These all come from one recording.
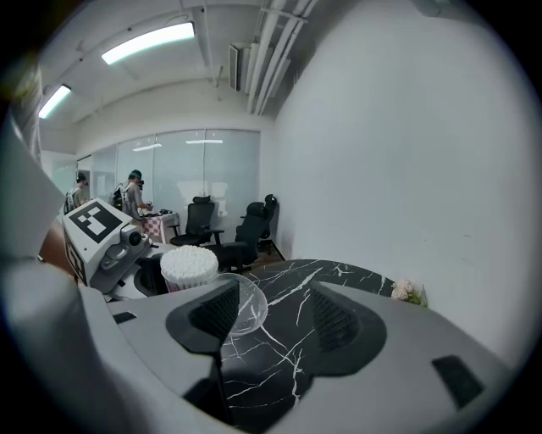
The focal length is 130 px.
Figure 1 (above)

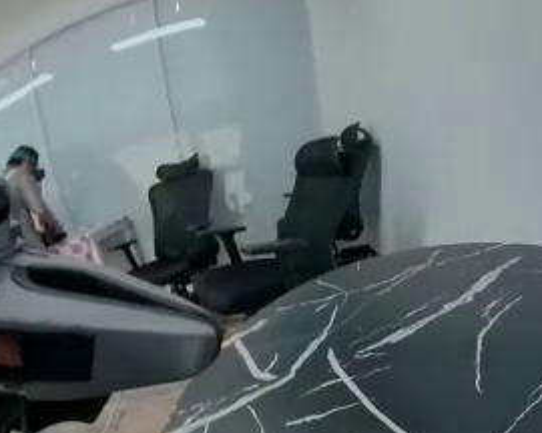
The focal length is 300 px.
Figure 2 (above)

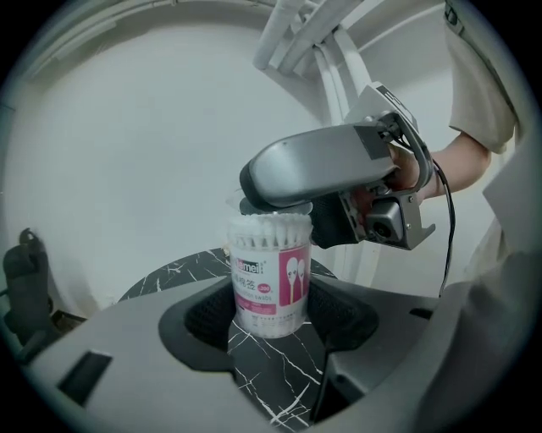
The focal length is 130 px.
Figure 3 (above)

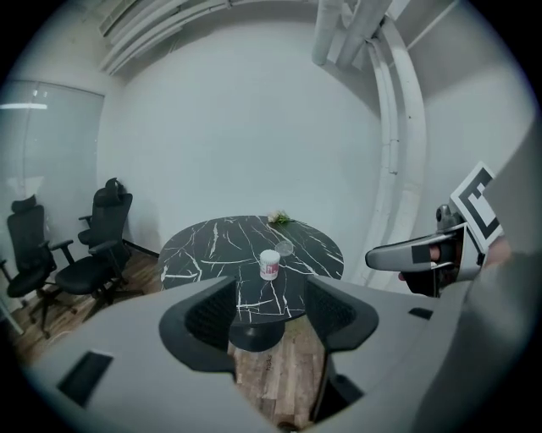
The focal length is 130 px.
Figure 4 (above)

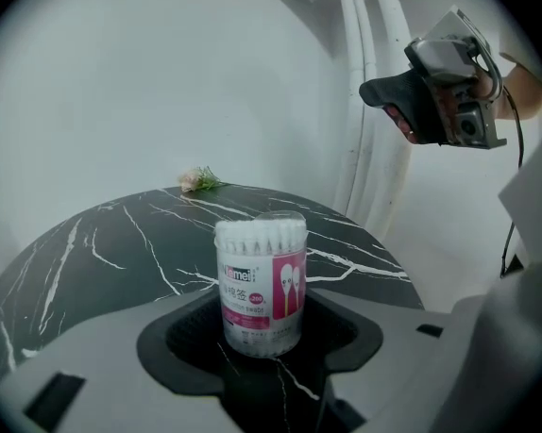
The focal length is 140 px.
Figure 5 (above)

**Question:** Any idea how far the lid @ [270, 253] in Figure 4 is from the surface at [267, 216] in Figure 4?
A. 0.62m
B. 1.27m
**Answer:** A

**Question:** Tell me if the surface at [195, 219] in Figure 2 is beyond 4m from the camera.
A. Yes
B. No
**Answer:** B

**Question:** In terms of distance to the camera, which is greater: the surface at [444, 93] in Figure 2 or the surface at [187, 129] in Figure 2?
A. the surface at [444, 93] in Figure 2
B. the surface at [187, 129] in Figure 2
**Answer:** B

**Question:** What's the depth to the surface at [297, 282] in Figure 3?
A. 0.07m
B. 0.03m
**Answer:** A

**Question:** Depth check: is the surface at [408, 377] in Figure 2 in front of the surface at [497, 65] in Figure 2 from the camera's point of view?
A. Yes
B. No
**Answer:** A

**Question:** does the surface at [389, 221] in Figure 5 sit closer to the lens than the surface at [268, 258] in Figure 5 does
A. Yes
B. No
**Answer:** B

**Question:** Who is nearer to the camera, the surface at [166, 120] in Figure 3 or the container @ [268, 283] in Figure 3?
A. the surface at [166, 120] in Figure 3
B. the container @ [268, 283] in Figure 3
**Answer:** B

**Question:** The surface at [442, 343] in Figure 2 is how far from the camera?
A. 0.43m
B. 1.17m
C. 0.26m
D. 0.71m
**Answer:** C

